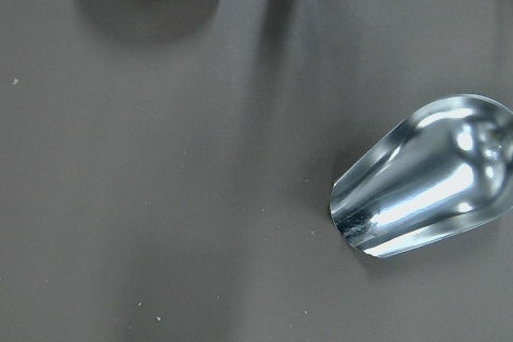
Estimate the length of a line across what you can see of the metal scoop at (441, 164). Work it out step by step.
Actual span ≈ 9.6 cm
Endpoints: (423, 107), (463, 230)
Apparent span = √((463 − 423)² + (230 − 107)²) = 129 px
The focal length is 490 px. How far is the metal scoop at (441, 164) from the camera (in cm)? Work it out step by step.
Distance from the camera = focal length × actual span / apparent span = 490 × 9.6 / 129 = 36.5 cm
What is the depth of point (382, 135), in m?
0.412
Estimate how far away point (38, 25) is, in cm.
45.9
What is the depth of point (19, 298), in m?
0.415
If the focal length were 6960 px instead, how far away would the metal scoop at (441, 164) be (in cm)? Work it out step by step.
Distance from the camera = focal length × actual span / apparent span = 6960 × 9.6 / 129 = 518.0 cm
